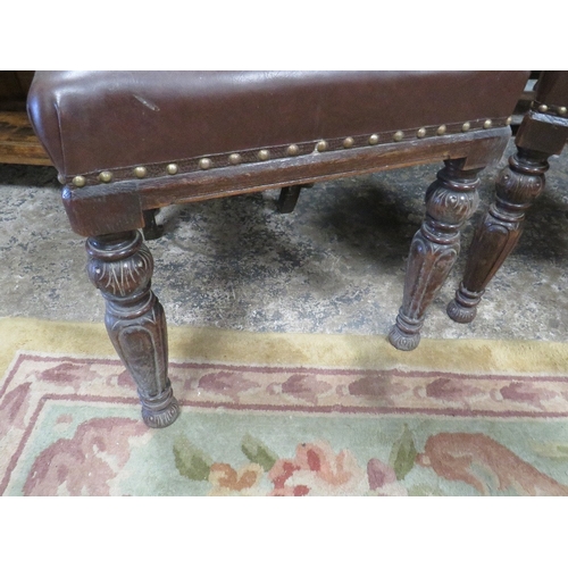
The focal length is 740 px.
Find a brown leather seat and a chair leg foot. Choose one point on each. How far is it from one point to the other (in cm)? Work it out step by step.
Brown leather seat: pixel (257, 153), depth ≈ 75.6 cm
Chair leg foot: pixel (464, 306), depth ≈ 116.5 cm
Difference across the image ≈ 35.3 cm
Depth difference = 116.5 − 75.6 = 40.9 cm
Total distance = √(difference across the image² + depth difference²) = √(35.3² + 40.9²) = 54.0 cm
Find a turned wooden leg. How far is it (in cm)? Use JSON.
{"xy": [134, 319], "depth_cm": 81.6}
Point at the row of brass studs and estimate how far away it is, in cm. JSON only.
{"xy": [290, 150], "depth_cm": 76.4}
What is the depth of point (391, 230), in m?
1.400
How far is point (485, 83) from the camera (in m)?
0.800
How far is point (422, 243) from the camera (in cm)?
96.7
